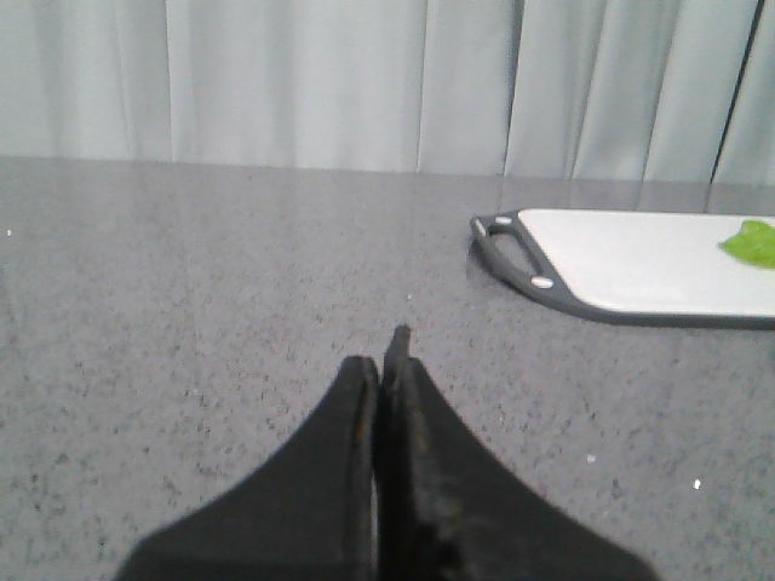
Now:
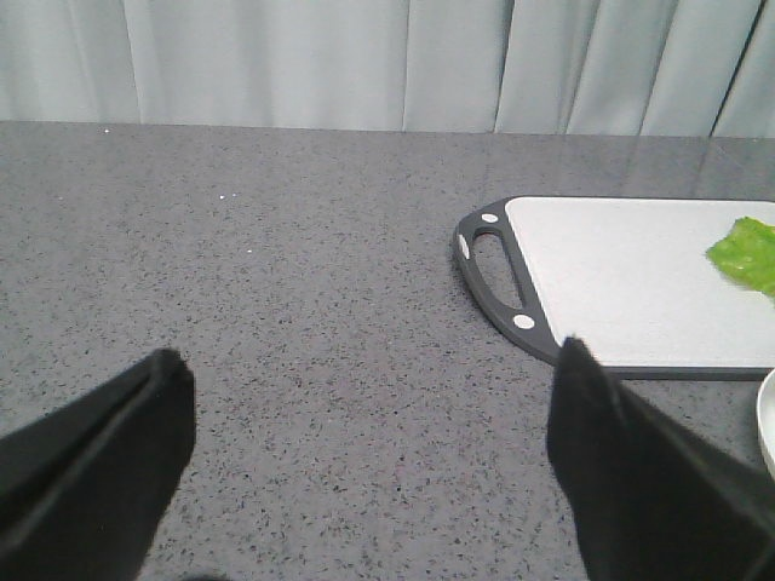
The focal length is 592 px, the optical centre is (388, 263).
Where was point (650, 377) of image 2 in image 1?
[674, 324]
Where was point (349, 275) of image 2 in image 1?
[368, 254]
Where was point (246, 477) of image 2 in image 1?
[265, 379]
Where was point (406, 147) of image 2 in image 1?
[421, 181]
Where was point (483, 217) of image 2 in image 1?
[497, 219]
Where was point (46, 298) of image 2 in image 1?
[74, 261]
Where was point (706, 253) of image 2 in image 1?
[719, 245]
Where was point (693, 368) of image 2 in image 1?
[716, 316]
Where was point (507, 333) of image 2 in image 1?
[527, 290]
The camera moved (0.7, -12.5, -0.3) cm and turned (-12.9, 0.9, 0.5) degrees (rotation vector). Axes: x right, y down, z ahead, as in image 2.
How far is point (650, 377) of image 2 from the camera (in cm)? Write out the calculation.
In image 1: (674, 324)
Lens distortion: small
Without the rotation = (674, 324) rotated by (12.9, -0.9, -0.5) degrees = (663, 188)
Parallax in y = 188 - 377 = -189 px
Pixels from centre = 188 - 263 = -75 px
Depth = (focal length · move down - pixels from centre · move ahead) / parallax = (592 · (-12.5) - (-75) · (-0.3)) / (-189) = (-7400 - 22.5) / (-189) = -7422.5 / (-189) = 39.3 cm
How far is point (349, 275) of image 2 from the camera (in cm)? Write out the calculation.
In image 1: (368, 254)
Lens distortion: small
Without the rotation = (368, 254) rotated by (12.9, -0.9, -0.5) degrees = (357, 118)
Parallax in y = 118 - 275 = -157 px
Pixels from centre = 118 - 263 = -145 px
Depth = (focal length · move down - pixels from centre · move ahead) / parallax = (592 · (-12.5) - (-145) · (-0.3)) / (-157) = (-7400 - 43.5) / (-157) = -7443.5 / (-157) = 47.4 cm
